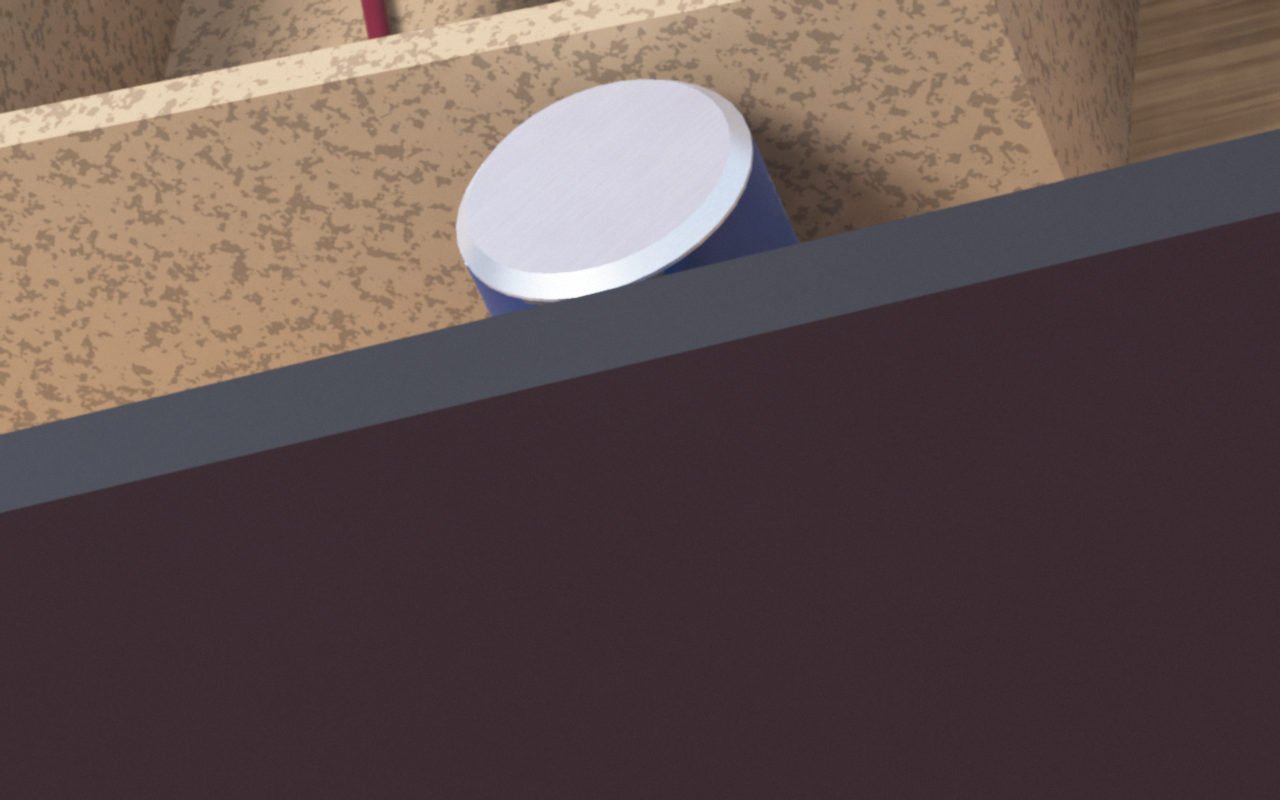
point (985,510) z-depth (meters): 0.98
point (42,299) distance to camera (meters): 1.49
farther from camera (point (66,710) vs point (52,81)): point (52,81)
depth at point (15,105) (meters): 1.55
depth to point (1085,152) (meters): 1.45
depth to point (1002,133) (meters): 1.41
